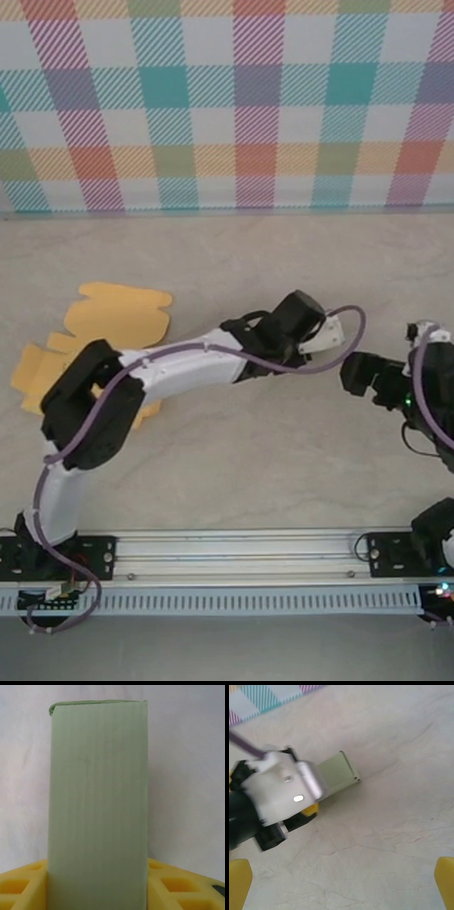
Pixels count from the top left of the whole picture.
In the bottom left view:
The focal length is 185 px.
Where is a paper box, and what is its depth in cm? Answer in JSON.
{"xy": [98, 802], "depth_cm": 7.2}
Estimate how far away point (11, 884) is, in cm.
7.1
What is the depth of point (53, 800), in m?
0.07
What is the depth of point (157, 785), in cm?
15.7
